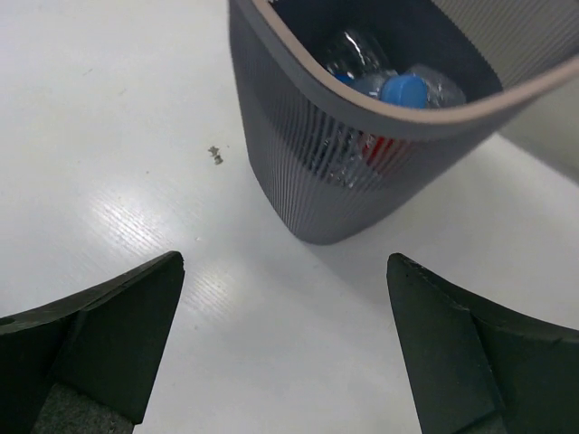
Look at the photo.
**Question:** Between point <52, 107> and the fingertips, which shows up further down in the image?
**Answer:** In the image, the fingertips appear further down.

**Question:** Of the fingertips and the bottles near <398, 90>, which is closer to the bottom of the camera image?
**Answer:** The fingertips are closer to the bottom edge than the bottles near <398, 90>.

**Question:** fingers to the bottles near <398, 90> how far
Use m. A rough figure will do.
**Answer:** My estimate: 0.18 m.

